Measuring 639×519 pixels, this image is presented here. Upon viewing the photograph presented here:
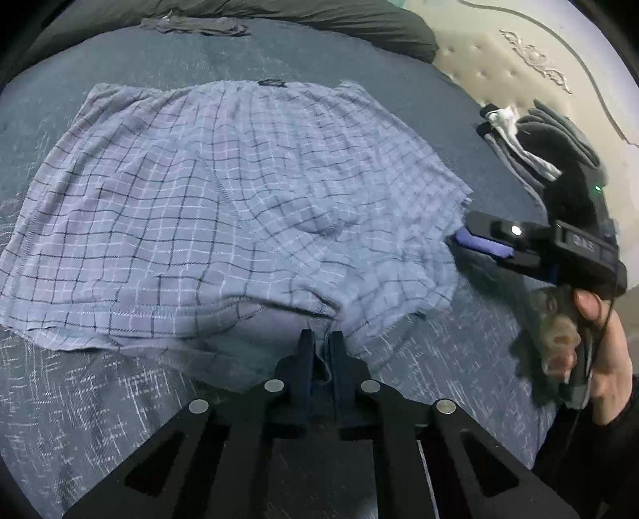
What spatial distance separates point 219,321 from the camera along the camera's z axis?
0.10m

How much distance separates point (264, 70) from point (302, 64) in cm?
9.4

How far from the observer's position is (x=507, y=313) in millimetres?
195

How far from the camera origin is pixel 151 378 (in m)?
0.08

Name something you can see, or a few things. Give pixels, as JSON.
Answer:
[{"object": "blue patterned bed", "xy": [100, 399]}]

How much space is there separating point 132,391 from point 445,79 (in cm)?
118.2

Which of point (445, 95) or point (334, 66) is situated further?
point (445, 95)

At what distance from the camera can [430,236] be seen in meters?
0.19

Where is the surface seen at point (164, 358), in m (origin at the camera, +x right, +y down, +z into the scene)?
(-0.067, 0.037, 0.086)

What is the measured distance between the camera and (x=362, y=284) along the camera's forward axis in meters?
0.14

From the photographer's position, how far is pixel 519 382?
0.17 metres

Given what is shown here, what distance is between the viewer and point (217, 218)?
0.399ft

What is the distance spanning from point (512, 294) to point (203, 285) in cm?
29.0

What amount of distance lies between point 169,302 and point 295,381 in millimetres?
62

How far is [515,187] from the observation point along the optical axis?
0.39 m

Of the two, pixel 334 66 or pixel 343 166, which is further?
pixel 334 66

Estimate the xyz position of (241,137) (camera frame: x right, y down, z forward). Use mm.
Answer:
(-57, -97, 152)

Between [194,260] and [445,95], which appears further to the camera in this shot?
[445,95]
